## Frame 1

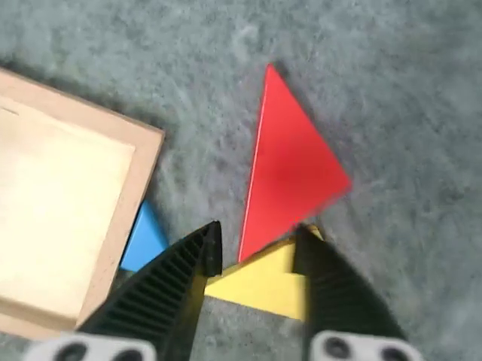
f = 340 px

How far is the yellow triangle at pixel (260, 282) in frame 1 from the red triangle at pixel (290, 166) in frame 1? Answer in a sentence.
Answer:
That's roughly 0.06m.
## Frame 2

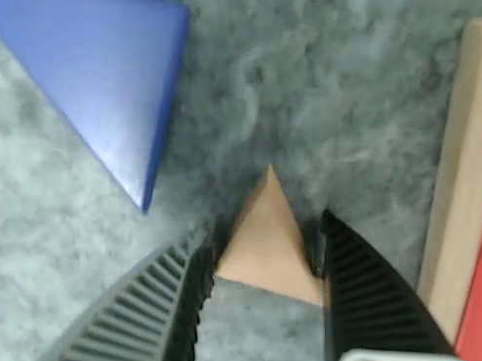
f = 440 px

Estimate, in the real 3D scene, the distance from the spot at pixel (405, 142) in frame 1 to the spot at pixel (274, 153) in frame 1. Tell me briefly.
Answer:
Approximately 0.07m.
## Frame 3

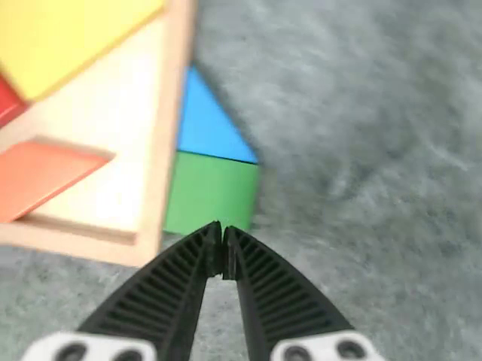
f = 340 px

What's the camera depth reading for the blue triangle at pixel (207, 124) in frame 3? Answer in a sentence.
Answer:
It's roughly 0.14m from the lens.
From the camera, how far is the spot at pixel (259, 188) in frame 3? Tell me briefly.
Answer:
Roughly 0.15m.
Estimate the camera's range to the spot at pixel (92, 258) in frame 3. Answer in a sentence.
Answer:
Its depth is about 0.15m.
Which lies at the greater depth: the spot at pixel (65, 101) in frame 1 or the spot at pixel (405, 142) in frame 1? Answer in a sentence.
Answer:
The spot at pixel (405, 142) in frame 1 is deeper.
